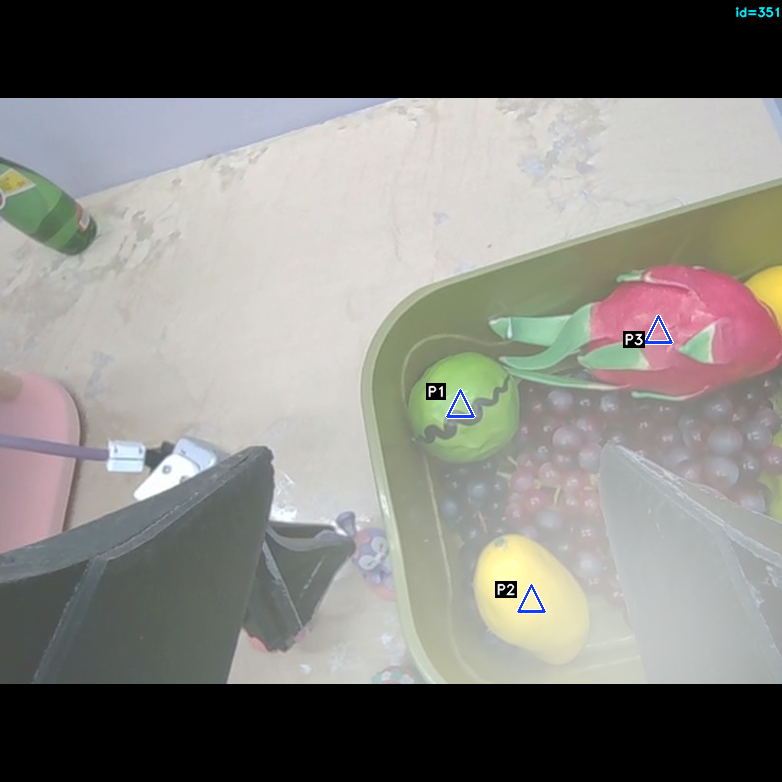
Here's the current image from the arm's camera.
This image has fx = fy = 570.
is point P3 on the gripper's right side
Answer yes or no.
yes

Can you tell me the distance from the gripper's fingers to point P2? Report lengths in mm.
243

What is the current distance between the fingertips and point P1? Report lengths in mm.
239

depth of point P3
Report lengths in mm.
356

